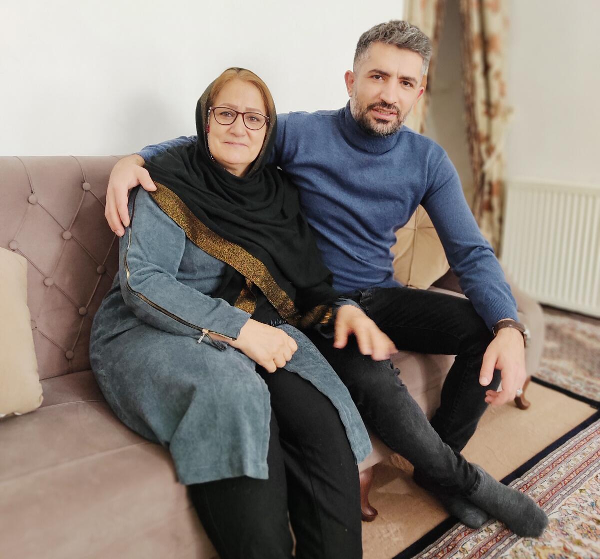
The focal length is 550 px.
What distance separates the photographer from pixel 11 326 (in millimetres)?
1219

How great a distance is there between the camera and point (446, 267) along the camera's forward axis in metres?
2.06

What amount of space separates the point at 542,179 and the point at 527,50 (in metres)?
0.75

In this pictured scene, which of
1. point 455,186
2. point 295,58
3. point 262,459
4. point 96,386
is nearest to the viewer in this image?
point 262,459

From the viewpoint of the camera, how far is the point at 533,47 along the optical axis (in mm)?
3150

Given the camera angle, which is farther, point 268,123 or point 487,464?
point 487,464

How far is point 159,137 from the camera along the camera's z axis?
1889 mm

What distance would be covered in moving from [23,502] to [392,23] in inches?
59.2

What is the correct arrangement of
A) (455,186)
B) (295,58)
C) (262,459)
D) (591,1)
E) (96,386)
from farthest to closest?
(591,1) > (295,58) > (455,186) > (96,386) > (262,459)

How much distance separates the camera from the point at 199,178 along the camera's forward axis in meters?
1.40

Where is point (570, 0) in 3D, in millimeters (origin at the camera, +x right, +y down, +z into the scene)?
(1458, -1505, 2941)

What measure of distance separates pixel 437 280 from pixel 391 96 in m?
0.83

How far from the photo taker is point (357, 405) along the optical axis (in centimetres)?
139

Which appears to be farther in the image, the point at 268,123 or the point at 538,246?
the point at 538,246

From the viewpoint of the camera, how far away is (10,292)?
1243mm

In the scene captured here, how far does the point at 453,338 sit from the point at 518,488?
0.52 meters

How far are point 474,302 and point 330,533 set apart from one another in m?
0.77

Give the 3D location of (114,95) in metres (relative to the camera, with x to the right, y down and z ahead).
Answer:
(-0.59, -0.59, 1.73)

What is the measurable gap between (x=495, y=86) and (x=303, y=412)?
2.63 metres

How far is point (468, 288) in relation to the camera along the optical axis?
62.2 inches

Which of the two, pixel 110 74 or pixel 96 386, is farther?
pixel 110 74

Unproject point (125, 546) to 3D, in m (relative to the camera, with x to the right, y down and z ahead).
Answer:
(-0.34, 0.51, 1.05)

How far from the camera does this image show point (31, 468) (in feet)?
3.47
